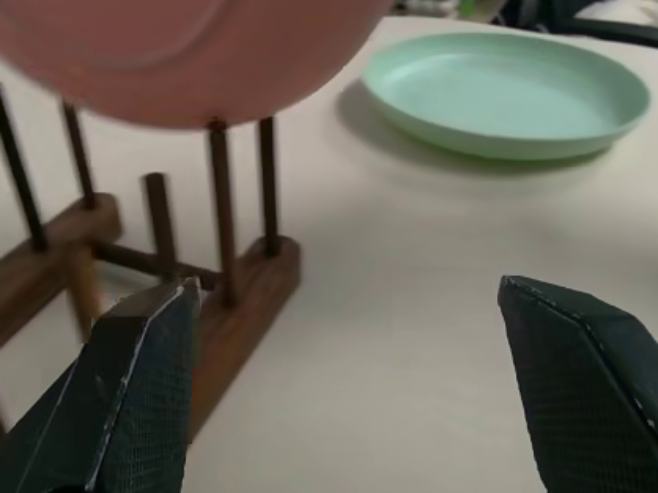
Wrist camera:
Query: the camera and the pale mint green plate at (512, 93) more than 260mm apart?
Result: Yep
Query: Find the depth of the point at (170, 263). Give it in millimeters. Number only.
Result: 205
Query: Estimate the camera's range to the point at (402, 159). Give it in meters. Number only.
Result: 0.388
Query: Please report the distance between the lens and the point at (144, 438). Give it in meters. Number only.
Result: 0.071
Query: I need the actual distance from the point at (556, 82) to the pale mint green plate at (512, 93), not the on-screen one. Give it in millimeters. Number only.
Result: 47
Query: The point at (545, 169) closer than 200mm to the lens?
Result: Nope
